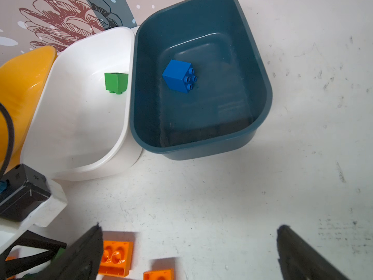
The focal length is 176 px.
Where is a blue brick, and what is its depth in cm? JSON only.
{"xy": [179, 75], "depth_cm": 26.5}
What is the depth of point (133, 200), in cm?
24.0
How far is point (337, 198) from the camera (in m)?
0.183
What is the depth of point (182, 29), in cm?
31.6
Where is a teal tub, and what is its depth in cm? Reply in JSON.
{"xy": [260, 69], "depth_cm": 19.3}
